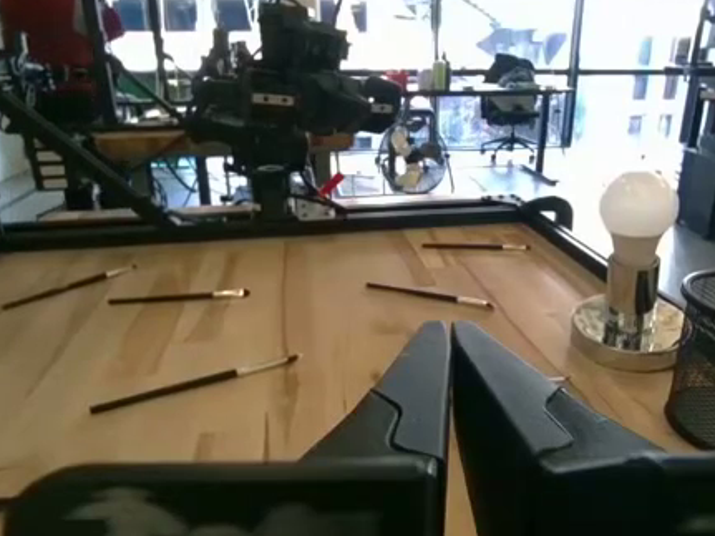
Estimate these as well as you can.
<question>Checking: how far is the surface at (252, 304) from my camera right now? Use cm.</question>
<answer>approx. 56.1 centimeters</answer>
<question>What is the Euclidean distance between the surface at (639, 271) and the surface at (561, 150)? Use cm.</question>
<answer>approx. 460.4 centimeters</answer>
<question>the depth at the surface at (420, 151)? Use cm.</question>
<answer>approx. 405.8 centimeters</answer>
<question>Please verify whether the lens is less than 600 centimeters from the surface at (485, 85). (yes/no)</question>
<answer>yes</answer>
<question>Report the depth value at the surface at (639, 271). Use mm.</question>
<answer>approx. 409 millimeters</answer>
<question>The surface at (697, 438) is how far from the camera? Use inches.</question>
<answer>approx. 13.1 inches</answer>
